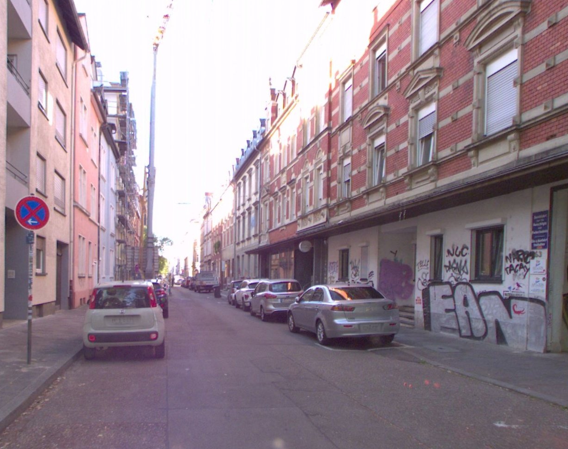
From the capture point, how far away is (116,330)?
7829 mm

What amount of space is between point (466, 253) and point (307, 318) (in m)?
4.31

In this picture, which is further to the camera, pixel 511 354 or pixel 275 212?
pixel 275 212

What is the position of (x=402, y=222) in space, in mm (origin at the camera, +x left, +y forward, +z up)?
(-3653, 16203, -38)

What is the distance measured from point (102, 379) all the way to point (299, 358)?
3907 mm

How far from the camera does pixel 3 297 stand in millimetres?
10313

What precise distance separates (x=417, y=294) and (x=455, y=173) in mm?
3617

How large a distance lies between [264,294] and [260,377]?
33.6 feet

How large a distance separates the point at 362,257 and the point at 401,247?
166 cm

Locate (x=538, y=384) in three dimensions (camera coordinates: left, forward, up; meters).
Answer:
(-3.77, 7.71, -2.48)

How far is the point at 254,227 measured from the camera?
130ft

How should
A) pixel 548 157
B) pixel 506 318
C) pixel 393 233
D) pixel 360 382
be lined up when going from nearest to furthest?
1. pixel 360 382
2. pixel 548 157
3. pixel 506 318
4. pixel 393 233

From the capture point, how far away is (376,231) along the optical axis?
58.2 feet

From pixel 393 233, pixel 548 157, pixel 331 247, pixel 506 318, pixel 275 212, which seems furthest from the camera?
pixel 275 212

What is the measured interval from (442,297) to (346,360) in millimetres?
5536

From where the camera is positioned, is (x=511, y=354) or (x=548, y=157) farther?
(x=511, y=354)

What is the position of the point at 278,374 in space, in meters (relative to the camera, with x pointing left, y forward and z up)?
(0.11, 7.15, -2.38)

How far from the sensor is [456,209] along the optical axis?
13.5 metres

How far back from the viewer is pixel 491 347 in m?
11.2

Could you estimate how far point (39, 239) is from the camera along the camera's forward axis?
14.2 metres

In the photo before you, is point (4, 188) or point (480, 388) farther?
point (4, 188)

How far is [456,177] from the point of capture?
1358 cm

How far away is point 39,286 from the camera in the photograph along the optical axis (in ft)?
45.0
